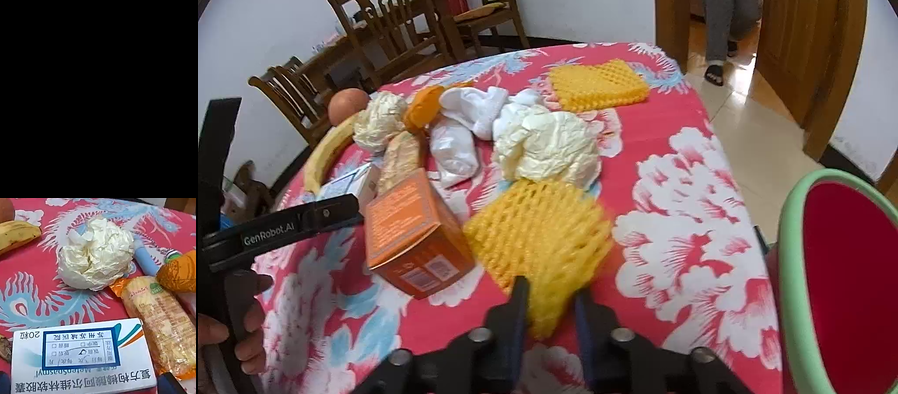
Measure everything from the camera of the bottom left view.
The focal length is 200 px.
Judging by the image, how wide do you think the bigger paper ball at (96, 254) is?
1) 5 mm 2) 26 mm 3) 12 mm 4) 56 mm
4
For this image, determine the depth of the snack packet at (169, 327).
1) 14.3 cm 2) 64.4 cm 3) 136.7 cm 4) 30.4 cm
1
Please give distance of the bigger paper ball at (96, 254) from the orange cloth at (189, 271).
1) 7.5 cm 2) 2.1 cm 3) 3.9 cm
1
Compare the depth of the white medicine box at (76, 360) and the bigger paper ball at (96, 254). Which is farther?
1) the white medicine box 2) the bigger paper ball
2
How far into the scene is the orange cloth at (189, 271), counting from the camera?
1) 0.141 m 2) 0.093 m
1
